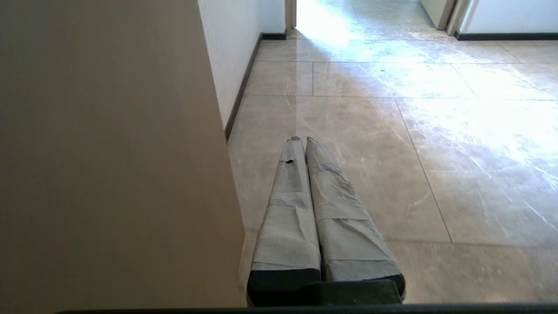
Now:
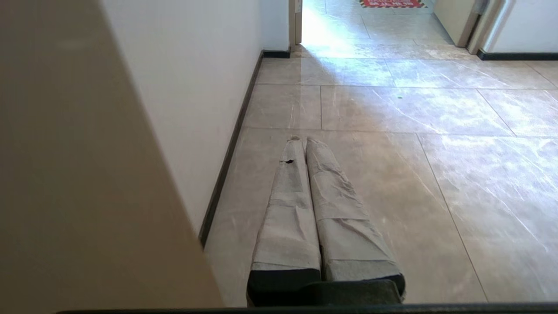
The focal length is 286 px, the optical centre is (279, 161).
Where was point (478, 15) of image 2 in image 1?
[455, 0]
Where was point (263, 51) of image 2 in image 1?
[262, 34]
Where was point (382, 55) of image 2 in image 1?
[369, 37]
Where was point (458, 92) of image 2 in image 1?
[433, 66]
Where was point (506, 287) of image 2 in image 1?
[455, 200]
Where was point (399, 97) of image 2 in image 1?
[382, 70]
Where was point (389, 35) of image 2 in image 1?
[376, 20]
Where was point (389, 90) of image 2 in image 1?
[374, 64]
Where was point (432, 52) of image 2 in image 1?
[414, 34]
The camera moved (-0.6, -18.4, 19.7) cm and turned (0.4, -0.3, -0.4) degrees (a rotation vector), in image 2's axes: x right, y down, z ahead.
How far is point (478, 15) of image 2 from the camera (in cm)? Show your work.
Same point in image 1: (455, 0)
Lens distortion: small
Corrected for the turn = (455, 0) rotated by (-0.4, 0.3, 0.4) degrees = (457, 3)
Shift in x = 457 - 478 = -21 px
Pixels from centre = 457 - 279 = 178 px
Depth = (focal length * move right - pixels from centre * move ahead) / shift = (286 * (-0.6) - 178 * 19.7) / (-21) = (-171.6 - 3506.6) / (-21) = -3678.2 / (-21) = 175.2 cm
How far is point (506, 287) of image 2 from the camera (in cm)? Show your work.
Same point in image 1: (455, 200)
Lens distortion: small
Corrected for the turn = (455, 200) rotated by (-0.4, 0.3, 0.4) degrees = (457, 203)
Shift in y = 203 - 287 = -84 px
Pixels from centre = 203 - 161 = 42 px
Depth = (focal length * move down - pixels from centre * move ahead) / shift = (286 * (-18.4) - 42 * 19.7) / (-84) = (-5262.4 - 827.4) / (-84) = -6089.8 / (-84) = 72.5 cm
